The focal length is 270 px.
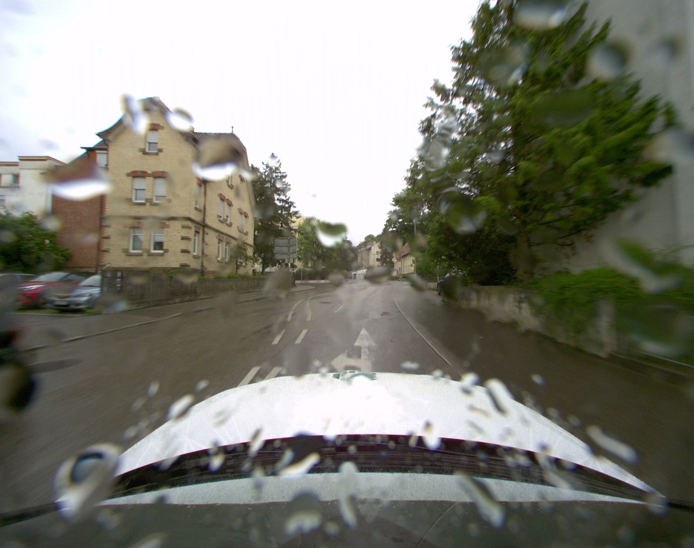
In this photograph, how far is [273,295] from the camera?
19517 millimetres

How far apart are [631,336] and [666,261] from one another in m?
2.04

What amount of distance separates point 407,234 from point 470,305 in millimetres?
26747

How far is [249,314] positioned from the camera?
10445 mm

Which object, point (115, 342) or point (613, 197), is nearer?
point (613, 197)

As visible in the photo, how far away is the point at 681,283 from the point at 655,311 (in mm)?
561

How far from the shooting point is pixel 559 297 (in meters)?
5.07

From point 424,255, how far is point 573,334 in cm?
772

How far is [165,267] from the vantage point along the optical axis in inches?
638

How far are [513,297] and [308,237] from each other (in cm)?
4269

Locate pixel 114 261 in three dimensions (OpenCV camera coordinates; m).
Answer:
(-13.75, -0.75, 16.18)

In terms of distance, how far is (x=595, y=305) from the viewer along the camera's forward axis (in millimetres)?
4527

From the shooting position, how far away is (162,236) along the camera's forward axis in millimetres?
16199

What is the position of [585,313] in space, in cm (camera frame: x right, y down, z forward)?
(417, 67, 467)

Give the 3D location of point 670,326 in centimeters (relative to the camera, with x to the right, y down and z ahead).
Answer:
(518, 83, 426)

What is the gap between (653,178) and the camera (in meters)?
5.14

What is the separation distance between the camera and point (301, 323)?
8361mm

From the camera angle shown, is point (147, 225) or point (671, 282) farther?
point (147, 225)

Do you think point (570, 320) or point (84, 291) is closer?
point (570, 320)

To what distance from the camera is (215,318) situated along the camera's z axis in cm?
952

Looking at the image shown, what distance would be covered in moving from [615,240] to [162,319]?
43.3 feet

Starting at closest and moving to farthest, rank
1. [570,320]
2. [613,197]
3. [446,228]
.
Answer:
1. [570,320]
2. [613,197]
3. [446,228]

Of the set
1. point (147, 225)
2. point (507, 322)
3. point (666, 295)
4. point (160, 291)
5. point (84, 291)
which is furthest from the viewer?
point (147, 225)
